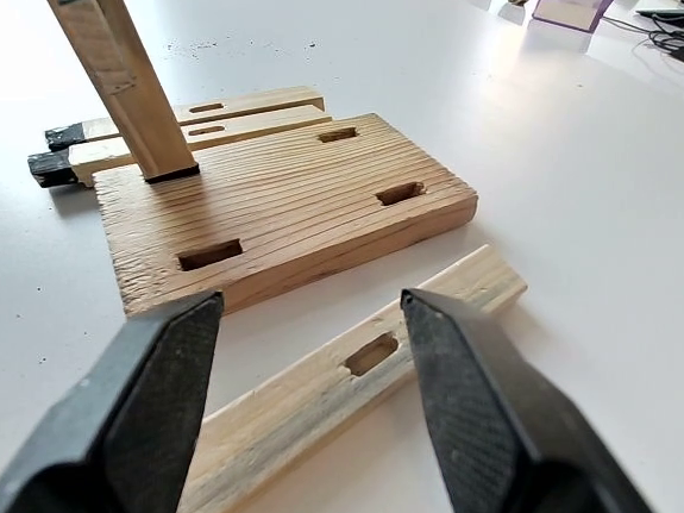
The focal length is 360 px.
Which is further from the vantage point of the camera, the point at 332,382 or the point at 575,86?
the point at 575,86

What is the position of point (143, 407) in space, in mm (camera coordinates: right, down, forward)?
(-33, 25, 58)

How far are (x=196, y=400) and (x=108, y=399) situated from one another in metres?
0.027

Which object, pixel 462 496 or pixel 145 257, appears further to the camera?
pixel 145 257

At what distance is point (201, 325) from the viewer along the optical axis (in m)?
0.085

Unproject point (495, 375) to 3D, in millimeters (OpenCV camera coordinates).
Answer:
(26, 20, 61)

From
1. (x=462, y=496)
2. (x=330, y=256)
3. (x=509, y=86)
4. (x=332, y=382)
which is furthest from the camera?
(x=509, y=86)

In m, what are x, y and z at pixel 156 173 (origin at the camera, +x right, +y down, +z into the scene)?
(-0.113, -0.050, 0.219)

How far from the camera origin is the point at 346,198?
22.0 cm

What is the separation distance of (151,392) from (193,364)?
0.018 meters

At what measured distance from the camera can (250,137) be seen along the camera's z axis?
0.276 metres

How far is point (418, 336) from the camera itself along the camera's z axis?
0.095 m

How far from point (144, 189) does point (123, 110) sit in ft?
0.144

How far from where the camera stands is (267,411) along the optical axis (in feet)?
0.425

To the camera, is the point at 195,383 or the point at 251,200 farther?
the point at 251,200

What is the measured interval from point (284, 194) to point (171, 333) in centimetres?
15.9

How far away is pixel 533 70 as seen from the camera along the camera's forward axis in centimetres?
46.9

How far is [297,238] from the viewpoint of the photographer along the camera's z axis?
0.193m

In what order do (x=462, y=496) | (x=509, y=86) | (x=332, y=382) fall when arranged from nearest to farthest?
1. (x=462, y=496)
2. (x=332, y=382)
3. (x=509, y=86)

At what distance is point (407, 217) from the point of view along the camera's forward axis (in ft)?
0.690

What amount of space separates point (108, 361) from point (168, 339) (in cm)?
1.0

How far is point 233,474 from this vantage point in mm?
117

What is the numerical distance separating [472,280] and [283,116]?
20.4 centimetres
